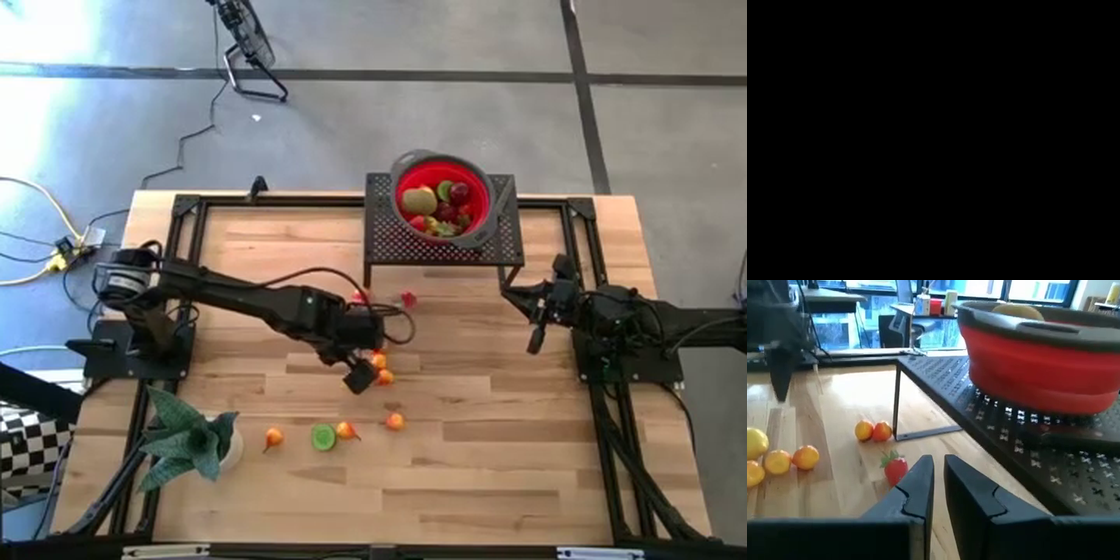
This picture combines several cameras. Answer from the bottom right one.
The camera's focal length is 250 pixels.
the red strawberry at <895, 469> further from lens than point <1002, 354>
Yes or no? yes
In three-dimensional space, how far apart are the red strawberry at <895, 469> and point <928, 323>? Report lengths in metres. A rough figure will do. about 3.28 metres
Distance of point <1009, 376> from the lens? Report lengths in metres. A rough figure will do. about 0.21 metres
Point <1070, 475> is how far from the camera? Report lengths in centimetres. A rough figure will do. about 16 centimetres
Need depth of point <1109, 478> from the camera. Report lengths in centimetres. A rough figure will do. about 16 centimetres
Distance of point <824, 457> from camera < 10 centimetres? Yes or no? no
